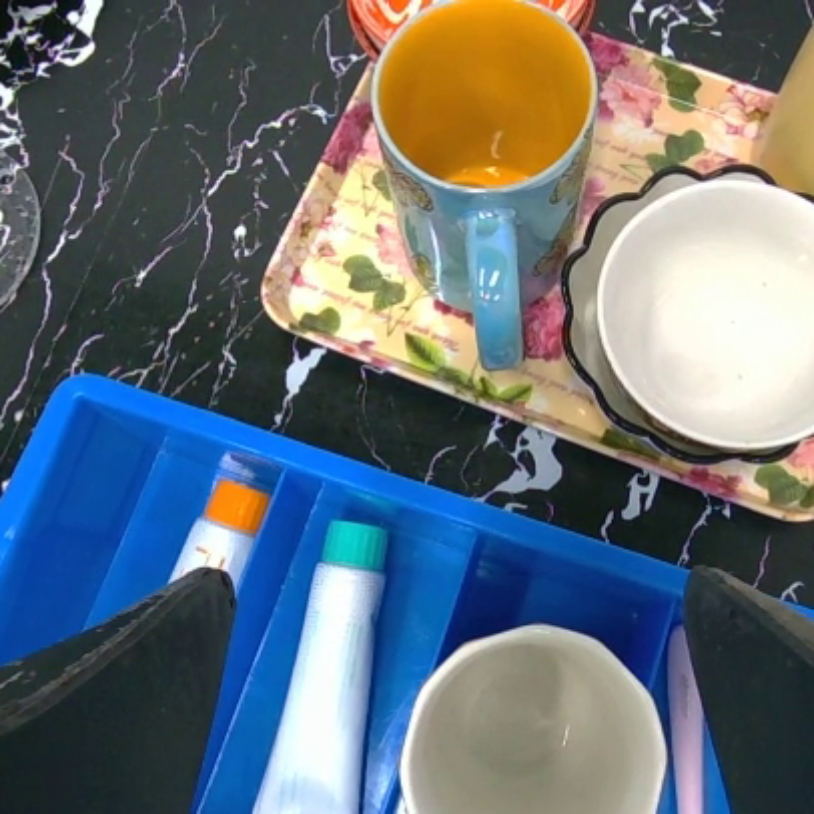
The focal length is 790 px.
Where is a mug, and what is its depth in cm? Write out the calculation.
Location: (486, 95)
Opposite edges: (389, 185), (582, 185)
Span in the image = 582 - 389 = 193 px
Physical span ~ 7.4 cm
Distance from the camera = focal length * physical span / span in the image = 790 * 7.4 / 193 = 30.3 cm
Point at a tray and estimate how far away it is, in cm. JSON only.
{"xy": [337, 285], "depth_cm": 40.1}
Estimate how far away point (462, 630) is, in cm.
35.0
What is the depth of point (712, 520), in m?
0.376
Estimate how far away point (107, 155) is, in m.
0.421
